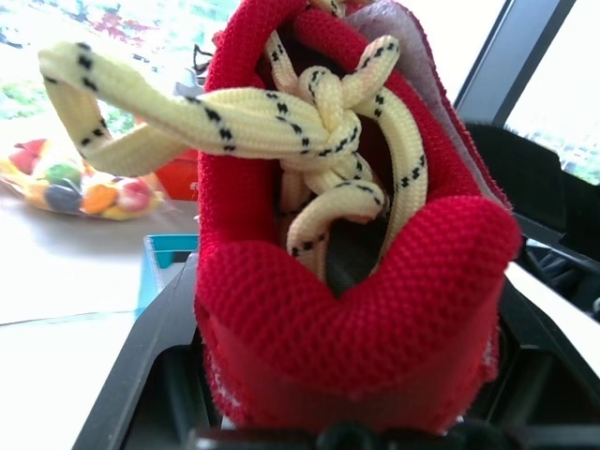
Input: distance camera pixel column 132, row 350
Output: About 6.4 centimetres
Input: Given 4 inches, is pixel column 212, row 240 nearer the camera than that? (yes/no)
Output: Yes
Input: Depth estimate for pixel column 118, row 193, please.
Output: About 36.1 centimetres
